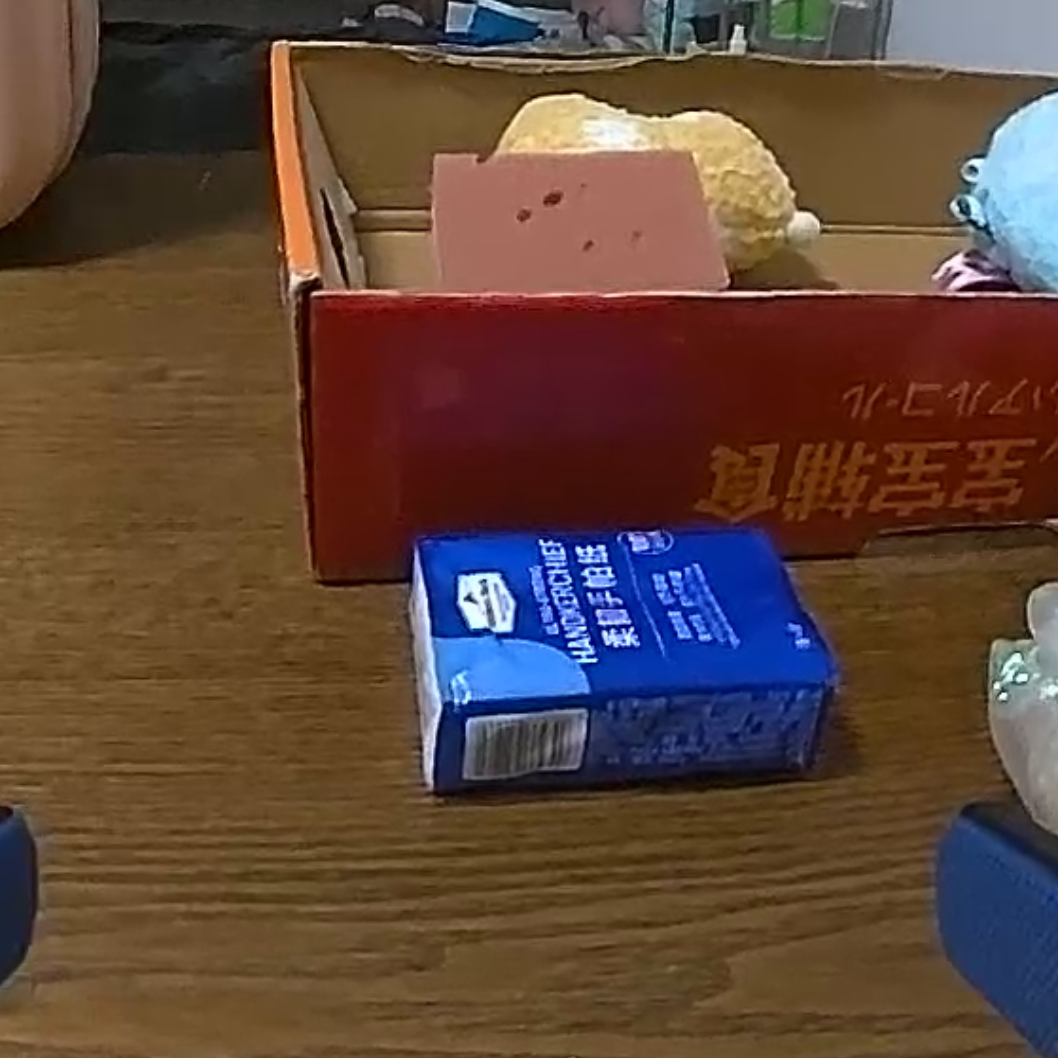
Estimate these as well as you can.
the blue tissue pack @ (629, 653) end-to-end length	7.6 centimetres.
distance the yellow plush @ (756, 209) to the blue tissue pack @ (629, 653)	24.0 centimetres.
more remote of the yellow plush @ (756, 209) and the red cardboard box @ (839, 405)	The yellow plush.
